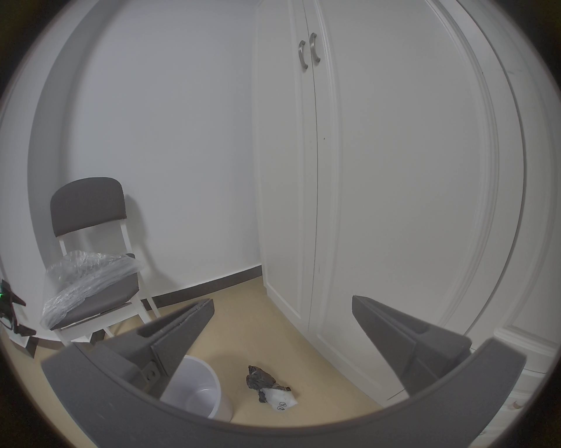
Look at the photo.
1. How far is the spot at pixel x=235, y=222 from where the picture was taken?
Roughly 902 millimetres
2. Could you tell me how far apart the spot at pixel x=303, y=176 and the spot at pixel x=235, y=161 really are?
Roughly 558 millimetres
3. Which is farther out, the spot at pixel x=303, y=176 or the spot at pixel x=228, y=94?
The spot at pixel x=228, y=94
4. what's the real distance the spot at pixel x=213, y=348 to the spot at pixel x=261, y=92
Roughly 1128 millimetres
5. What's the range from the camera to the spot at pixel x=283, y=263?
Roughly 602 millimetres
